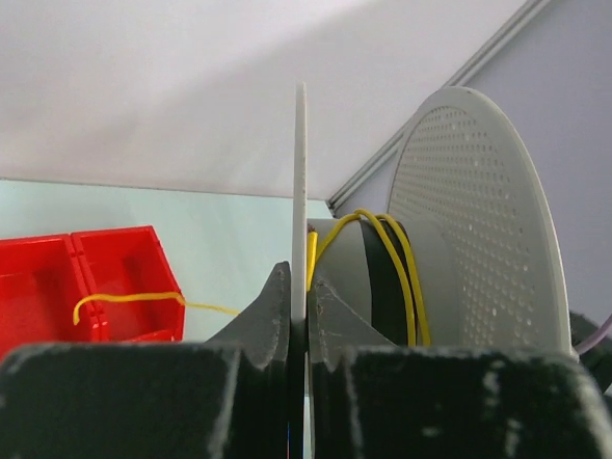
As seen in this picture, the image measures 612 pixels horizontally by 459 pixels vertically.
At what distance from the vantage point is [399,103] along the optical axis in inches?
35.89

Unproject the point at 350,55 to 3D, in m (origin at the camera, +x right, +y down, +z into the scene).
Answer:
(0.080, -0.313, 0.725)

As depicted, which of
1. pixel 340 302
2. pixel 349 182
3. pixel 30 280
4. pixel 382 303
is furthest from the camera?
pixel 349 182

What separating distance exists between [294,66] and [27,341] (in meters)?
0.567

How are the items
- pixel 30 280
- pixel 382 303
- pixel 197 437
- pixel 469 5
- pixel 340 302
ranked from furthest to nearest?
pixel 469 5 → pixel 30 280 → pixel 382 303 → pixel 340 302 → pixel 197 437

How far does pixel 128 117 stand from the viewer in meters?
0.631

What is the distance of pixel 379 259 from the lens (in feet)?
0.523

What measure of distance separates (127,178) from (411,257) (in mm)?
700

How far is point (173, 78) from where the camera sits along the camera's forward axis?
1.986ft

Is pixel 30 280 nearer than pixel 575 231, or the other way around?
pixel 30 280

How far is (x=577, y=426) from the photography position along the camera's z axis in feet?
0.101

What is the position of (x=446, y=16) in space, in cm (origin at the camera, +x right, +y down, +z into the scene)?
(26.0, -39.5, 74.1)

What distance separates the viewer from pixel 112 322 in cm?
59.4

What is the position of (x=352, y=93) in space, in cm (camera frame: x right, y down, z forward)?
(9.5, -27.4, 81.6)

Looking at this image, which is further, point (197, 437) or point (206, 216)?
point (206, 216)

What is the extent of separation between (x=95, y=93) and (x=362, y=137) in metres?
0.587

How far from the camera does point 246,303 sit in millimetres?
762

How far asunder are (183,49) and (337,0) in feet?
0.801

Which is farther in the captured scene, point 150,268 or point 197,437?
point 150,268

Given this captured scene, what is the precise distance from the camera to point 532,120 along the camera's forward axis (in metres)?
0.817

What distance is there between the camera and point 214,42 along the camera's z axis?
23.01 inches

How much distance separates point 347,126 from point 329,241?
77.5 cm

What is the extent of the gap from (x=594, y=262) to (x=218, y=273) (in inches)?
27.71
